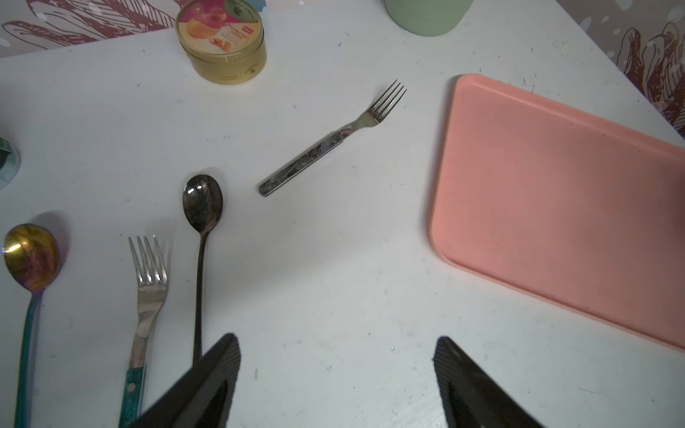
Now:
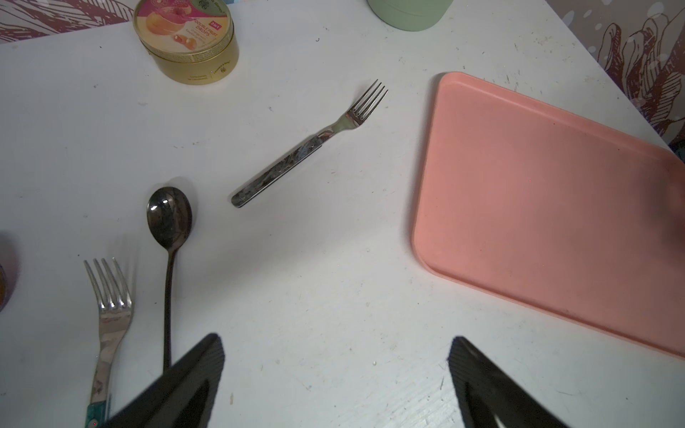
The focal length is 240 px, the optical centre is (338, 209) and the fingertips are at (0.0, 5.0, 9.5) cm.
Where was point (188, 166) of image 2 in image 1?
[219, 157]
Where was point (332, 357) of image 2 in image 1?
[351, 340]
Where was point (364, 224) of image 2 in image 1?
[383, 216]
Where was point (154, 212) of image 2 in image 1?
[191, 195]
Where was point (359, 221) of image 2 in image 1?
[378, 212]
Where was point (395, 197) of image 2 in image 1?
[413, 191]
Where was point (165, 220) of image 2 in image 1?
[199, 203]
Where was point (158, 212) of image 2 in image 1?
[194, 195]
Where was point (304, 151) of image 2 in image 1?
[326, 145]
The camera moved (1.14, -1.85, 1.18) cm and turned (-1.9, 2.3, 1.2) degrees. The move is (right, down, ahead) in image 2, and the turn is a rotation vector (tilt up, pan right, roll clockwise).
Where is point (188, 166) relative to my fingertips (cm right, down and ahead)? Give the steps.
In image 1: (219, 157)
Lens distortion: small
Corrected for the turn = (219, 157) rotated by (1.9, -2.3, -1.2) degrees = (205, 150)
Shift in x = 205 - 188 = 17 px
Pixels from centre = 205 - 338 = -133 px
Depth = (focal length * move right - pixels from centre * move ahead) / shift = (240 * 1.14 - (-133) * 1.18) / 17 = (273.6 - (-156.94)) / 17 = 430.54 / 17 = 25.3 cm
Right of the camera: about -15.7 cm
Down from the camera: about -4.3 cm
From the fingertips = (right, down, depth) - fingertips = (-15.7, -4.3, 25.3) - (0.0, 5.0, 9.5) = (-15.7, -9.3, 15.8) cm
If I closed now, would that point be between the fingertips? no
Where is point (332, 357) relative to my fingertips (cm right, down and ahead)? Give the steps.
In image 1: (351, 340)
Lens distortion: small
Corrected for the turn = (351, 340) rotated by (1.9, -2.3, -1.2) degrees = (344, 329)
Shift in y = 329 - 357 = -28 px
Pixels from centre = 329 - 209 = 120 px
Depth = (focal length * move down - pixels from centre * move ahead) / shift = (240 * (-1.85) - 120 * 1.18) / (-28) = (-444 - 141.6) / (-28) = -585.6 / (-28) = 20.9 cm
Right of the camera: about -0.5 cm
Down from the camera: about 12.1 cm
From the fingertips = (right, down, depth) - fingertips = (-0.5, 12.1, 20.9) - (0.0, 5.0, 9.5) = (-0.5, 7.1, 11.4) cm
If I closed now, would that point be between the fingertips? no
